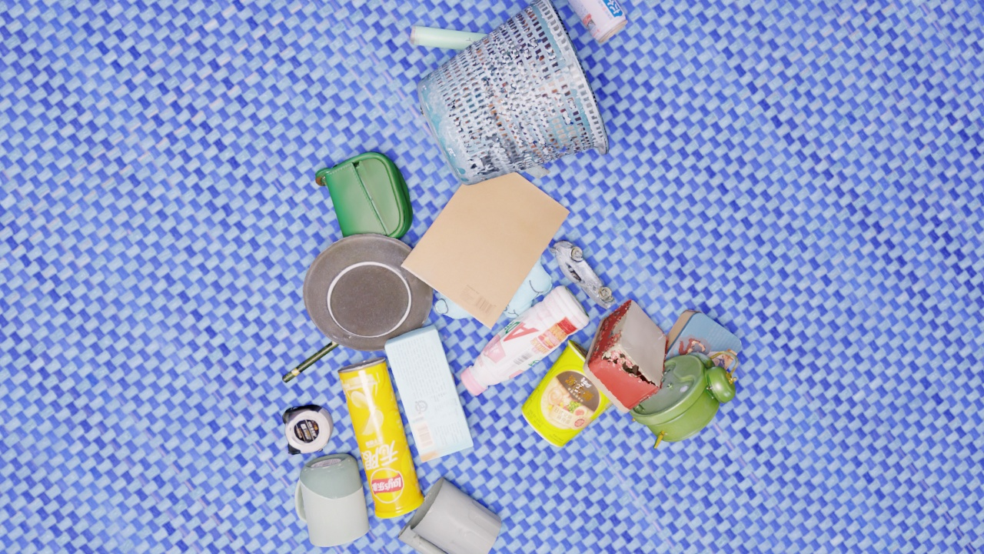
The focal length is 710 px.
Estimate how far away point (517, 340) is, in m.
0.959
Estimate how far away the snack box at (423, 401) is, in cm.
97.0
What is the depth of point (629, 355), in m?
0.909
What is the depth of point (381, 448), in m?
0.952
